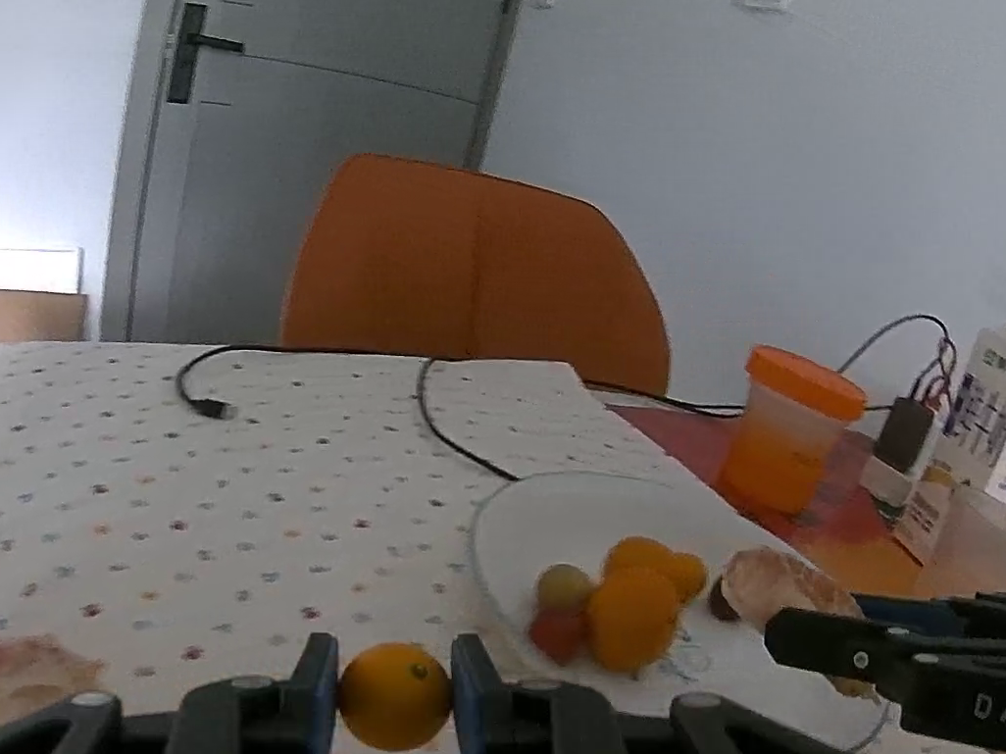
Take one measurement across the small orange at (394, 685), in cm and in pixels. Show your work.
Real size ≈ 2.2 cm
Edges: (394, 642), (394, 752)
Apparent size = 752 − 642 = 110 px
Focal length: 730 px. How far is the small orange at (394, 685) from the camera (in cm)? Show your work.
Depth = focal length × real size ÷ apparent size = 730 × 2.2 ÷ 110 = 14.6 cm
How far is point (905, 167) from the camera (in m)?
0.756
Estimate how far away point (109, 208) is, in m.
1.485
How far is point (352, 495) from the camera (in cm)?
38.5
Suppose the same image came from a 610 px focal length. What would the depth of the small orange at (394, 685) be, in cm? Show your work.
Depth = focal length × real size ÷ apparent size = 610 × 2.2 ÷ 110 = 12.2 cm
